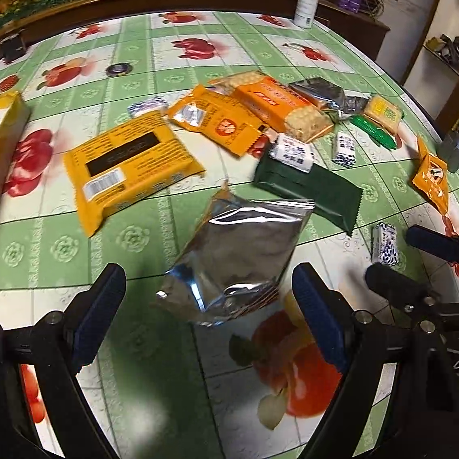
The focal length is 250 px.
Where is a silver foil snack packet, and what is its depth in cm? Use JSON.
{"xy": [228, 271], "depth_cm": 13.0}
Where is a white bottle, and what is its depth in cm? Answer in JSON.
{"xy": [302, 20], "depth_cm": 44.1}
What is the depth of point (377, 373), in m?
0.043
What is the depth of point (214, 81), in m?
0.248
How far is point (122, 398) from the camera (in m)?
0.102
